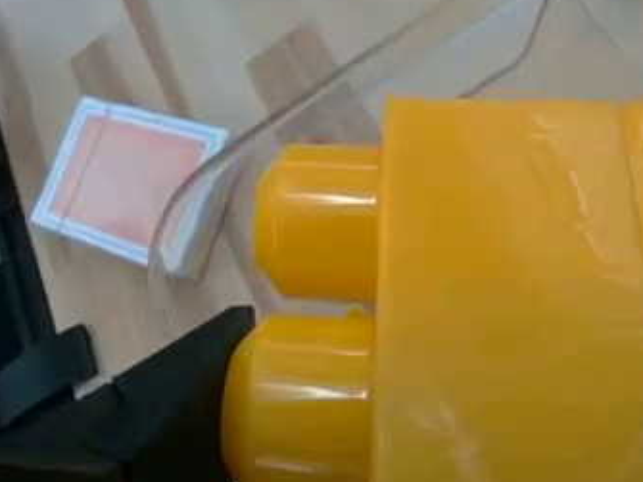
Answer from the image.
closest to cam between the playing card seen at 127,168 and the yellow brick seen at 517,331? yellow brick
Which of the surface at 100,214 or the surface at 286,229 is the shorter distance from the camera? surface at 286,229
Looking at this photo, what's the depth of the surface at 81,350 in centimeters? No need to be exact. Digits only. 29
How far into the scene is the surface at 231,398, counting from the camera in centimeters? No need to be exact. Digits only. 9
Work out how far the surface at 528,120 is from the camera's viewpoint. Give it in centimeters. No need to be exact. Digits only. 10
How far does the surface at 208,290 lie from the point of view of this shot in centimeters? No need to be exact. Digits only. 28
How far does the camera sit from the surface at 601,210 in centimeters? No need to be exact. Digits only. 9
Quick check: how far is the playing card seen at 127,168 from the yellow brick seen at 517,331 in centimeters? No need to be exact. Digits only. 24
